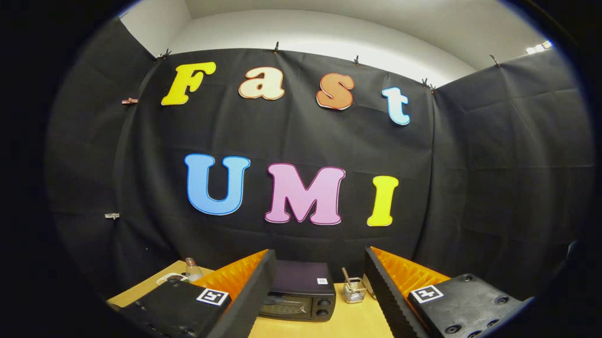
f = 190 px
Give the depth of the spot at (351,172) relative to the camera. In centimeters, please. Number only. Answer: 80
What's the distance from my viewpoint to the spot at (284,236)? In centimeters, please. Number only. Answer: 77
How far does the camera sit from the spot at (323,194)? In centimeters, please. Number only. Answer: 79
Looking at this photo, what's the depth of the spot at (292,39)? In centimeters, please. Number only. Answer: 85
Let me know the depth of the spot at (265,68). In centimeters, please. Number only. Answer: 80
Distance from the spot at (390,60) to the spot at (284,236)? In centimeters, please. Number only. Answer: 133
